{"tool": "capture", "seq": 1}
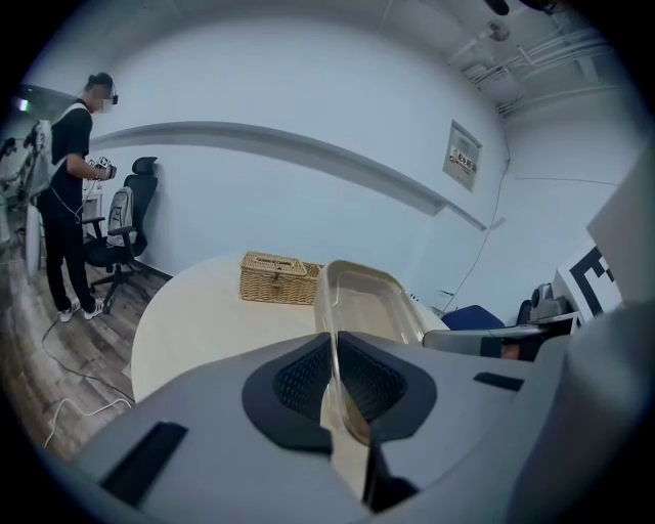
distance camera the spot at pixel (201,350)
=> 205 mm
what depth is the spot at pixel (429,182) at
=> 1025 mm
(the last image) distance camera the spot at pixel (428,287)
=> 1368 mm
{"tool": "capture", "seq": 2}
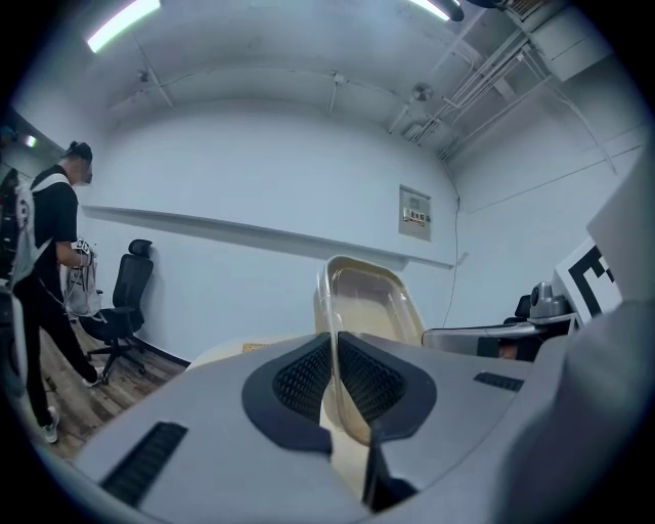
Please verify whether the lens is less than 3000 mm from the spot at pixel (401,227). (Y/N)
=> Y
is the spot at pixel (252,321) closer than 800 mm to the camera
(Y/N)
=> N
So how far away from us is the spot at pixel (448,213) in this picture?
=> 1603 mm
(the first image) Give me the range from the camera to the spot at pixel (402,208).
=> 1218 mm
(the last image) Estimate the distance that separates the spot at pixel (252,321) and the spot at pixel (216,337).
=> 406 mm
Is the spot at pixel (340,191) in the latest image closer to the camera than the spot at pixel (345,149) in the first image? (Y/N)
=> N
